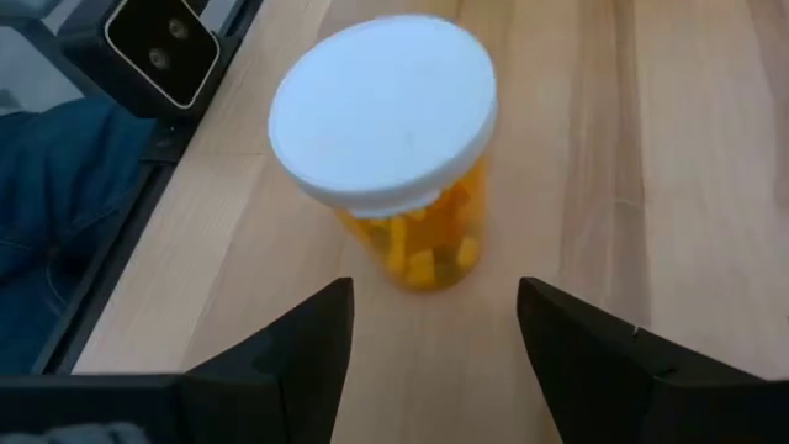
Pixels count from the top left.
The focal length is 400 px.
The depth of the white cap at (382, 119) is 0.074 meters.
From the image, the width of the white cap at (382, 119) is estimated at 0.044 meters.
